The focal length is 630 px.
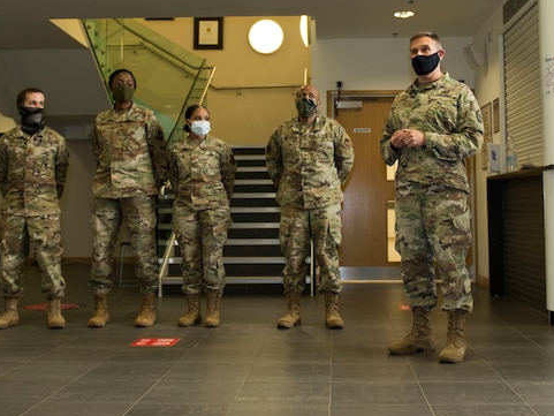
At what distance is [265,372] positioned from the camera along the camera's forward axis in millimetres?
3402

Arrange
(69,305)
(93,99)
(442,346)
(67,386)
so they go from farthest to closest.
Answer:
1. (93,99)
2. (69,305)
3. (442,346)
4. (67,386)

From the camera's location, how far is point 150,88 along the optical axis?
7430 millimetres

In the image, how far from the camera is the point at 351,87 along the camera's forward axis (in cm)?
807

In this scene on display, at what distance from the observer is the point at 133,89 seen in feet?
15.9

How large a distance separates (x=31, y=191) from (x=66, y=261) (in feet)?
22.7

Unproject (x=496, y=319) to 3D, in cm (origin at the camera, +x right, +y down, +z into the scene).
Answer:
(178, 90, 502)

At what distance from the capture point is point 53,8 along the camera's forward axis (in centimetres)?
702

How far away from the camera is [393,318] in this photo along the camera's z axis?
17.0ft

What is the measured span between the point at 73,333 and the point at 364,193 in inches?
182

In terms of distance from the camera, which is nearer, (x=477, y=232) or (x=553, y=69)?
(x=553, y=69)

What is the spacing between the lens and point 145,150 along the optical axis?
15.8 feet

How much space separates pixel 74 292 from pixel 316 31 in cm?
423

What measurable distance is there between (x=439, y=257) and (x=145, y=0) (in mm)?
4662

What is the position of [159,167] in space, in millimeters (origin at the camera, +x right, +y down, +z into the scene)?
(-907, -314, 4885)

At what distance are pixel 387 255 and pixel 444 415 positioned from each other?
5628 mm

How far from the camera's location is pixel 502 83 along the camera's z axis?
646 centimetres

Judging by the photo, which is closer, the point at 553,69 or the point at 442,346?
the point at 442,346

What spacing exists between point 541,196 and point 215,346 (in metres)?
3.05

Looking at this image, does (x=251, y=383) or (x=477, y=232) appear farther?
(x=477, y=232)

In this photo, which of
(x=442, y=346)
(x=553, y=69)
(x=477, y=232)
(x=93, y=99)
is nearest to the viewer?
(x=442, y=346)

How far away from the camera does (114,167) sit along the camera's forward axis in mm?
4691

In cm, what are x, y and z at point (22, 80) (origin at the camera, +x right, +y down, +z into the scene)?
(-378, -191, 943)
